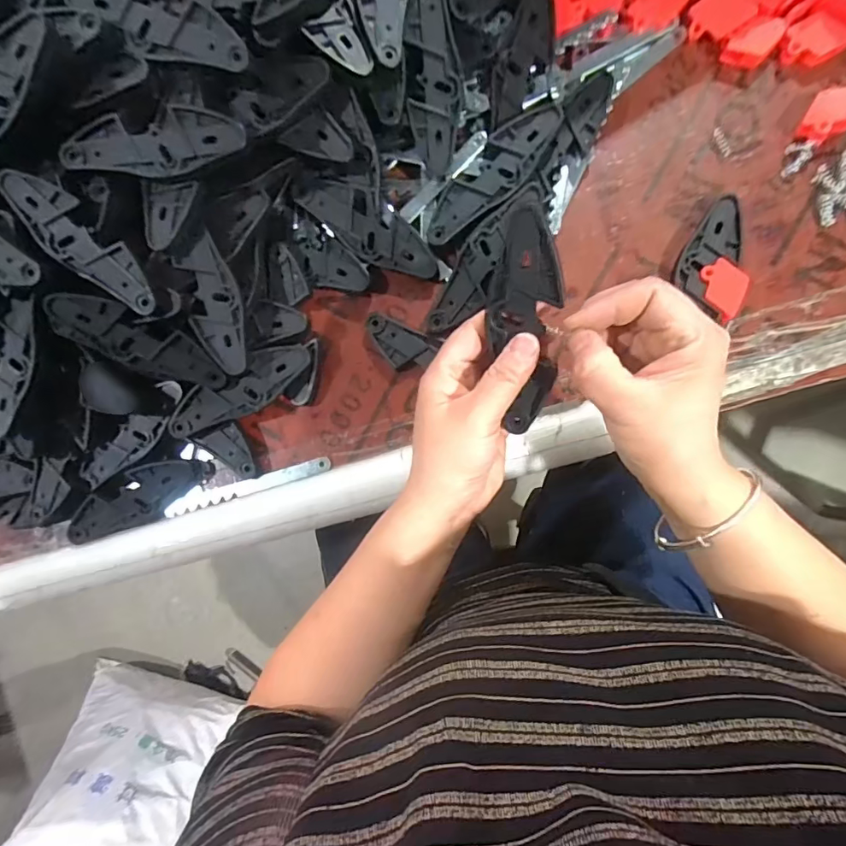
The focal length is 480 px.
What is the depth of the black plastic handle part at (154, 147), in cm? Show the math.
Endpoints: (60, 160), (244, 128)
Physical size ≈ 12.5 cm
Size in pixels = √((244 − 60)² + (160 − 128)²) = 187 px
Depth = focal length × physical size ÷ size in pixels = 480 × 12.5 ÷ 187 = 32.1 cm
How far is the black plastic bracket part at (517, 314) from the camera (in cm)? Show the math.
Endpoints: (525, 199), (523, 433)
Physical size ≈ 13.3 cm
Size in pixels = √((525 − 523)² + (433 − 199)²) = 234 px
Depth = focal length × physical size ÷ size in pixels = 480 × 13.3 ÷ 234 = 27.3 cm
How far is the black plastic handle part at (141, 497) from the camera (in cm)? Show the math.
Endpoints: (73, 516), (215, 473)
Physical size ≈ 12.7 cm
Size in pixels = √((215 − 73)² + (516 − 473)²) = 148 px
Depth = focal length × physical size ÷ size in pixels = 480 × 12.7 ÷ 148 = 41.2 cm
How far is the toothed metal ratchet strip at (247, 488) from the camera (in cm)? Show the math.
Endpoints: (166, 508), (330, 462)
Physical size ≈ 14.6 cm
Size in pixels = √((330 − 166)² + (508 − 462)²) = 170 px
Depth = focal length × physical size ÷ size in pixels = 480 × 14.6 ÷ 170 = 41.2 cm
